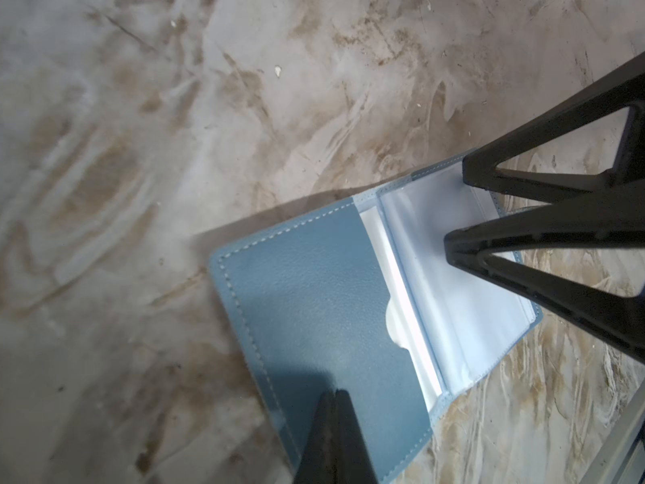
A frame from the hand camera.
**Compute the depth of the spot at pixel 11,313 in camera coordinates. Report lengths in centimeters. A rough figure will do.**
7 centimeters

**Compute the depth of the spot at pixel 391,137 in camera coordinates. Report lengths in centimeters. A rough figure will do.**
13 centimeters

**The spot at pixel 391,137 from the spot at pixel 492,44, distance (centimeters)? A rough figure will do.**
12 centimeters

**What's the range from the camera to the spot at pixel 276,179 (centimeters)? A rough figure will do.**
11 centimeters

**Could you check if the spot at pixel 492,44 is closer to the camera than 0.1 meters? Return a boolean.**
False

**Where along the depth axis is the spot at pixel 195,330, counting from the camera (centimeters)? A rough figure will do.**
9 centimeters

